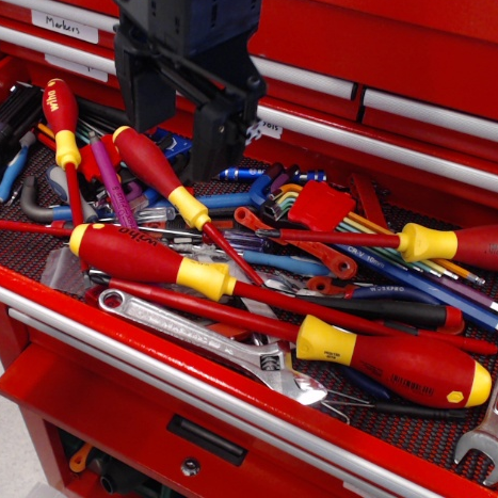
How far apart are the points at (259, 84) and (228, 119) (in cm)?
2.2
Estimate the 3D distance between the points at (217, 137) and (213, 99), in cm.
1.9
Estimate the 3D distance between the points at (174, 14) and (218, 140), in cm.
5.6
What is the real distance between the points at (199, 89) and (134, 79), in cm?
4.3
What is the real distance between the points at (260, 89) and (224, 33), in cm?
3.6
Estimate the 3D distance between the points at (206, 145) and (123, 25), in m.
0.081
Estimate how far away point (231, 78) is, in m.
0.274
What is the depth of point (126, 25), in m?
0.316
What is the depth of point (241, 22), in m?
0.290
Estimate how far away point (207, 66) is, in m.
0.278
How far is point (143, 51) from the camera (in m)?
0.315
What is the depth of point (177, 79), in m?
0.304
